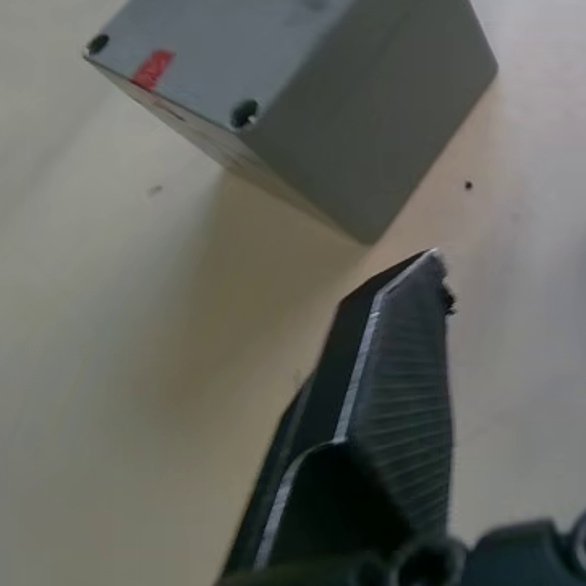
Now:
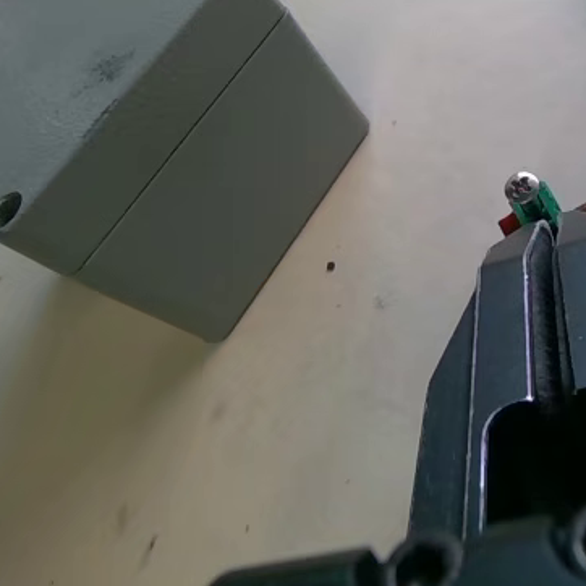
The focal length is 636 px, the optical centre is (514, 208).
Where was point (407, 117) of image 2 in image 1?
[533, 60]
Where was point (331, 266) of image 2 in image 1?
[468, 185]
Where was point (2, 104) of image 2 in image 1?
[215, 28]
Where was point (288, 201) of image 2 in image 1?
[434, 127]
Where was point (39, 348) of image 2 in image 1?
[205, 245]
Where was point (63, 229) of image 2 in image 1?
[283, 133]
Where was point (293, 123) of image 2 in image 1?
[446, 59]
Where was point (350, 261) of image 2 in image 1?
[486, 181]
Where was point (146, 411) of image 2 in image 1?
[309, 299]
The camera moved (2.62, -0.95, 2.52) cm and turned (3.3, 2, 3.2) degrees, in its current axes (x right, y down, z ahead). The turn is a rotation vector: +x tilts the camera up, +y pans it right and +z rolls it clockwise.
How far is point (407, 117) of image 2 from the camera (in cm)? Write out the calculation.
Match in image 1: (533, 60)
Lens distortion: small
Corrected for the turn = (533, 60) rotated by (-3.3, -2, -3.2) degrees = (504, 98)
Shift in x = 504 - 407 = 97 px
Pixels from centre = 504 - 514 = -10 px
Depth = (focal length * move right - pixels from centre * move ahead) / shift = (636 * 2.62 - (-10) * 2.52) / 97 = (1666.32 - (-25.2)) / 97 = 1691.52 / 97 = 17.4 cm
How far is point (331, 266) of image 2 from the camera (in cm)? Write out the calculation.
Match in image 1: (468, 185)
Lens distortion: small
Corrected for the turn = (468, 185) rotated by (-3.3, -2, -3.2) degrees = (445, 225)
Shift in x = 445 - 331 = 114 px
Pixels from centre = 445 - 514 = -69 px
Depth = (focal length * move right - pixels from centre * move ahead) / shift = (636 * 2.62 - (-69) * 2.52) / 114 = (1666.32 - (-173.88)) / 114 = 1840.2 / 114 = 16.1 cm
